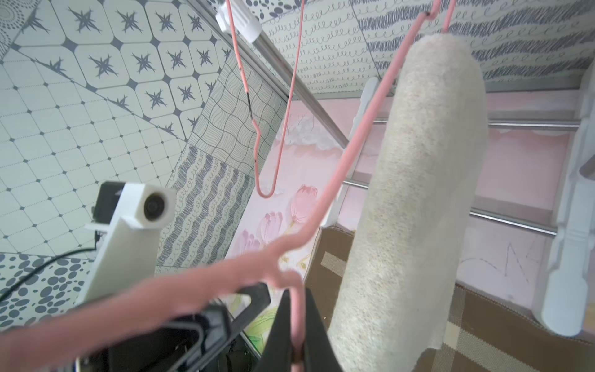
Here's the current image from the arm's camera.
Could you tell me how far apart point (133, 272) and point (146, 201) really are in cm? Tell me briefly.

The actual distance between point (133, 272) and point (146, 201) is close to 5.3 centimetres.

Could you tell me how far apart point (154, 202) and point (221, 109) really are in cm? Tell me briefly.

The actual distance between point (154, 202) and point (221, 109) is close to 58.1 centimetres.

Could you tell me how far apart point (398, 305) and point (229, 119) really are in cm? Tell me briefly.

The actual distance between point (398, 305) and point (229, 119) is close to 69.7 centimetres.

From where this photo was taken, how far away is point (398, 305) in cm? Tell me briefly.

From the lens, point (398, 305) is about 14.1 centimetres away.

